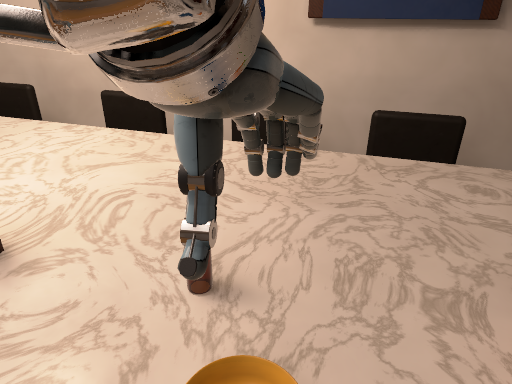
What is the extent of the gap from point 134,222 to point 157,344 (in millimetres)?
432

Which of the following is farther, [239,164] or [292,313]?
[239,164]

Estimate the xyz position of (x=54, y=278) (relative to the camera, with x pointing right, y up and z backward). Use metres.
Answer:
(-0.424, -0.182, -0.759)

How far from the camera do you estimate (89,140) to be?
1607 millimetres

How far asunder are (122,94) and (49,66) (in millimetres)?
868

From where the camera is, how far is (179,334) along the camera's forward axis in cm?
62.8

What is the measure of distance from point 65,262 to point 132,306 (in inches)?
9.23

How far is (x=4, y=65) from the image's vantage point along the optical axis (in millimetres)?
2583

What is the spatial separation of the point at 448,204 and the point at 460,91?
1.01m

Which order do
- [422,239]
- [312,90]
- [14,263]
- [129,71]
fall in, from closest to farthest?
[129,71]
[312,90]
[14,263]
[422,239]

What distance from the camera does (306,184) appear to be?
120.2cm

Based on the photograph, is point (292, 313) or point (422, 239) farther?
point (422, 239)

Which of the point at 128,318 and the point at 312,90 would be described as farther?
the point at 128,318

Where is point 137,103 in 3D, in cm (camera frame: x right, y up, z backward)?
(-65.8, 49.1, -200.4)

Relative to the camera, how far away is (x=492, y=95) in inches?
69.70

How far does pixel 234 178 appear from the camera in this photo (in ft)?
4.07

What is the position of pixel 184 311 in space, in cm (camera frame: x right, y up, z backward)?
(-13.4, -22.4, -67.7)

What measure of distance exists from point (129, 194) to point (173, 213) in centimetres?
20.0

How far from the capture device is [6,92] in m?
2.25

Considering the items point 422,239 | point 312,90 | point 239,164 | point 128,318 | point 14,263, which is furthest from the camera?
point 239,164

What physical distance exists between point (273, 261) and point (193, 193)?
625 millimetres

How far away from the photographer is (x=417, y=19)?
1.73 m

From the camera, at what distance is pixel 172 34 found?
0.335ft
